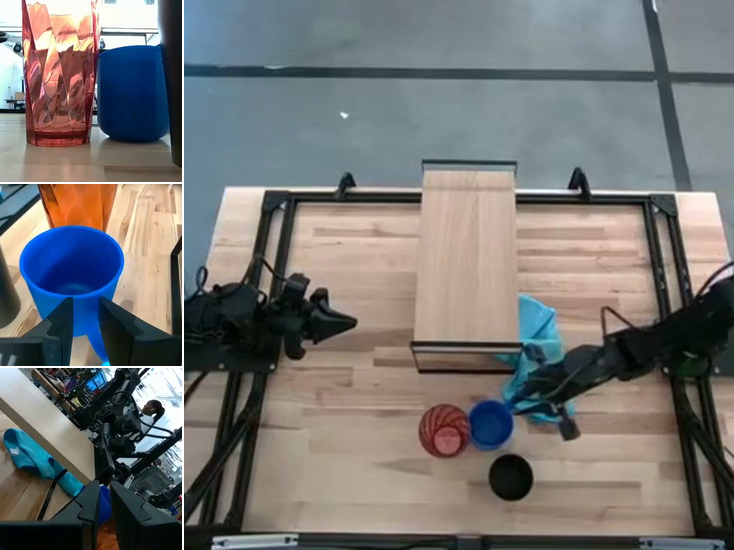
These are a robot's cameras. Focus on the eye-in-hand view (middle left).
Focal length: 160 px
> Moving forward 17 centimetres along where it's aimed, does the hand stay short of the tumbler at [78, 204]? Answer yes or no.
No.
